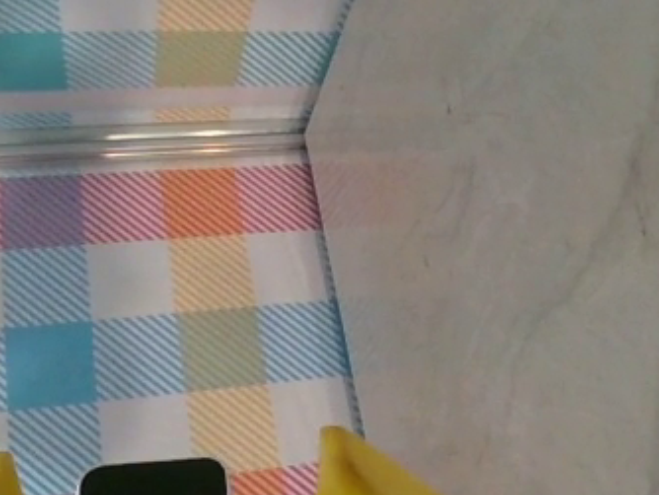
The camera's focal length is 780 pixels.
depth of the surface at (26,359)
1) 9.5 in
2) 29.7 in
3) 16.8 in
2)

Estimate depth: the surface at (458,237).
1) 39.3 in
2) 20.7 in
2)

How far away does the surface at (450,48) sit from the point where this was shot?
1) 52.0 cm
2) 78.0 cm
1)

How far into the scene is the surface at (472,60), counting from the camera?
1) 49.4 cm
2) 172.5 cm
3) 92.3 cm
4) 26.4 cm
1)

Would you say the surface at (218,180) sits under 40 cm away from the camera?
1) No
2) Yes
1)

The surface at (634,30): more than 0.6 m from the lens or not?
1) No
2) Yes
1)

